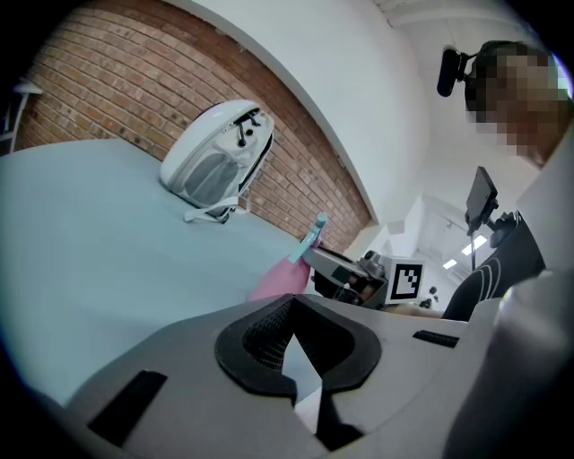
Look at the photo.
Nearer to camera: the backpack at pixel 215,162, or point 272,106?
Answer: the backpack at pixel 215,162
If you measured straight from point 185,141 to point 239,142 with a ruler, what would you get?
Answer: 0.158m
How much farther away does point 249,197 sit than point 239,142?
Answer: 0.425m
what is distance of point 316,107 to the camera
Answer: 0.542m
closer to camera: point 341,177 or point 185,141?
Answer: point 185,141
